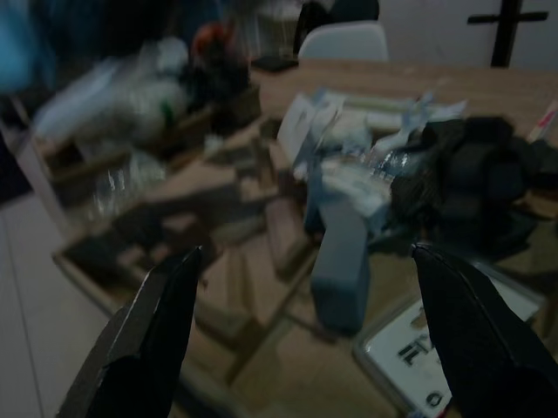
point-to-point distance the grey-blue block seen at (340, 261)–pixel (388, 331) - 4.6 centimeters
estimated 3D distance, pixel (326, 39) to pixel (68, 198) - 69.7 centimeters
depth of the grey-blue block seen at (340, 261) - 20.8 centimeters
